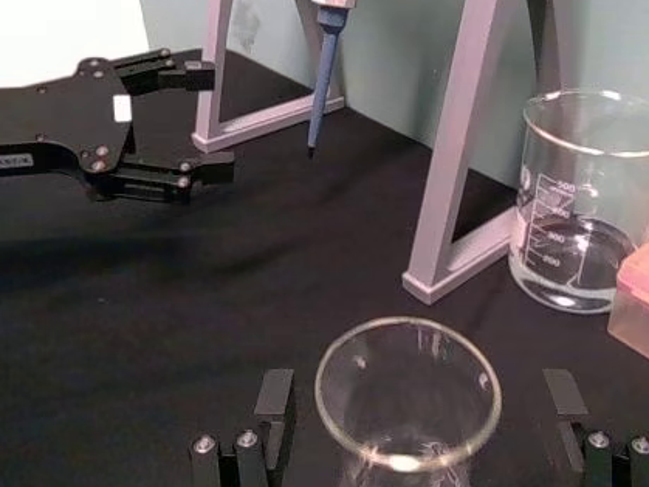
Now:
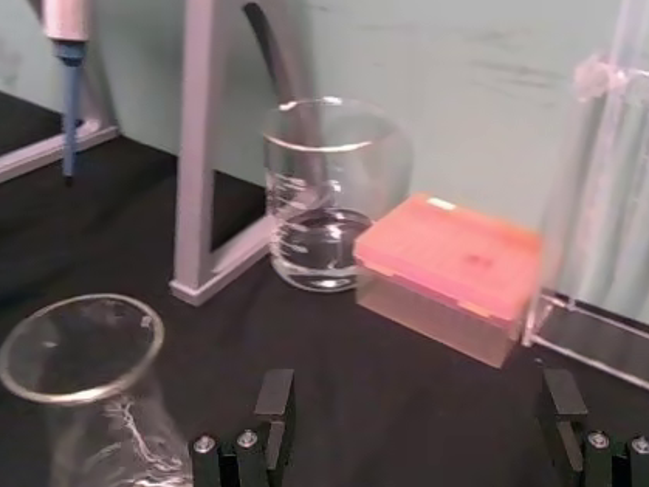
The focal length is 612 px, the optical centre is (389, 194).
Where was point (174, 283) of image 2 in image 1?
[407, 275]
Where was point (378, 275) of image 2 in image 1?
[645, 306]
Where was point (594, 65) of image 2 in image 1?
out of view
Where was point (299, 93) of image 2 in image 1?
[565, 82]
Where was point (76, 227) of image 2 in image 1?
[307, 198]
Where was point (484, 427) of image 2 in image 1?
out of view
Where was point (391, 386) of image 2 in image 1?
out of view
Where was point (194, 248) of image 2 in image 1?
[435, 243]
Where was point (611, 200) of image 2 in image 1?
out of view
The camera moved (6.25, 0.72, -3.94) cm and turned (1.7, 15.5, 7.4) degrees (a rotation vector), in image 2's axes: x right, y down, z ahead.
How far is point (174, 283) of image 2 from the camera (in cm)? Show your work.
Match in image 1: (407, 275)
Lens distortion: small
With the camera's turn undone = (407, 275) rotated by (-1.7, -15.5, -7.4) degrees = (251, 304)
Disparity in x = 251 − 174 = 77 px
Pixels from centre = 251 − 389 = -138 px
Depth = (focal length × move right − pixels from centre × move ahead) ÷ disparity = (612 × 6.25 − (-138) × (-3.94)) ÷ 77 = (3825 − 543.72) ÷ 77 = 3281.28 ÷ 77 = 42.6 cm
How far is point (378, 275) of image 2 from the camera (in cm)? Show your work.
Match in image 1: (645, 306)
Lens distortion: small
With the camera's turn undone = (645, 306) rotated by (-1.7, -15.5, -7.4) degrees = (480, 295)
Disparity in x = 480 − 378 = 102 px
Pixels from centre = 480 − 389 = 91 px
Depth = (focal length × move right − pixels from centre × move ahead) ÷ disparity = (612 × 6.25 − 91 × (-3.94)) ÷ 102 = (3825 − (-358.54)) ÷ 102 = 4183.54 ÷ 102 = 41.0 cm
